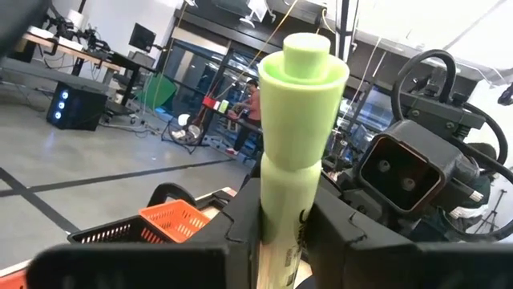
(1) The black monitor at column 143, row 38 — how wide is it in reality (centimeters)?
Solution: approx. 33.6 cm
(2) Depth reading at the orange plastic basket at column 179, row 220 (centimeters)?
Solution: approx. 49.1 cm
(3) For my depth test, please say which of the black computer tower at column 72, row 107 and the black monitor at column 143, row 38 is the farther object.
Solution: the black monitor
